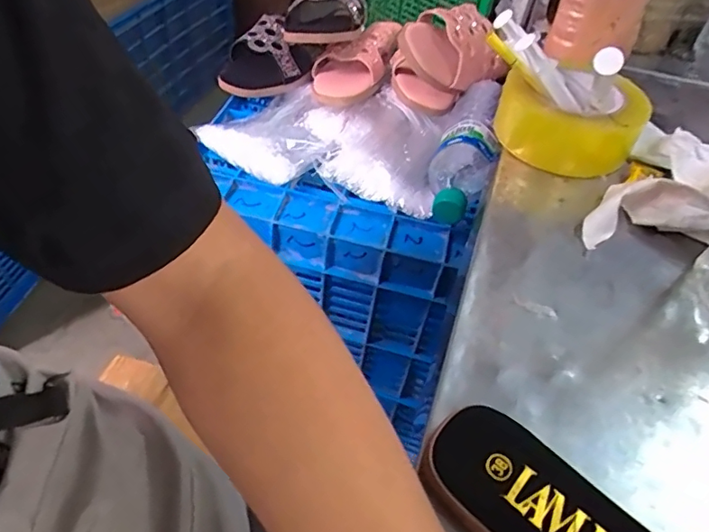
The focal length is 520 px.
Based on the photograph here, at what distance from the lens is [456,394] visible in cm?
29.7

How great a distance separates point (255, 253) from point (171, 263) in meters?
0.040

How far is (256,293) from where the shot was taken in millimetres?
223

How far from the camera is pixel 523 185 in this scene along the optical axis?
1.437 ft

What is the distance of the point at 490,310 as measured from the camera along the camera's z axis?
344 mm

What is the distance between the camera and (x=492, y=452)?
258 mm

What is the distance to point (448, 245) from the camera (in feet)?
1.744

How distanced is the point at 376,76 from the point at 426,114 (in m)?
0.083

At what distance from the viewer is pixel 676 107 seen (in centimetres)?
57.9

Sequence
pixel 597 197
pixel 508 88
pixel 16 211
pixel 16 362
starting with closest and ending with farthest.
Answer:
pixel 16 211, pixel 16 362, pixel 597 197, pixel 508 88

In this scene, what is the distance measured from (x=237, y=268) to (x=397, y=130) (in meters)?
0.451

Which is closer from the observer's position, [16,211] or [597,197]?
[16,211]

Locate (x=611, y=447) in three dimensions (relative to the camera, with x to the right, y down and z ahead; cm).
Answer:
(14.1, 10.0, 28.6)

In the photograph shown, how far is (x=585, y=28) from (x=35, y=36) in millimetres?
589

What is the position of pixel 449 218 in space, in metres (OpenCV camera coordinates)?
(0.095, -0.047, 0.520)

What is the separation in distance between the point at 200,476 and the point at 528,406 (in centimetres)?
20.3

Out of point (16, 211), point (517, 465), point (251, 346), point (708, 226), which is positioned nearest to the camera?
point (16, 211)

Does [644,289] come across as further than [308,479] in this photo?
Yes

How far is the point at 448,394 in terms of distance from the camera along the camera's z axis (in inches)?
11.68

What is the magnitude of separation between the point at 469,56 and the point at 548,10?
14.8 centimetres

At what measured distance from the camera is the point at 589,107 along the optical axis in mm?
429

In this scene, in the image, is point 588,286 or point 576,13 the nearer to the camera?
point 588,286

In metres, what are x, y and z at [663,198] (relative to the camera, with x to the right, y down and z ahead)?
(0.237, -0.052, 0.400)
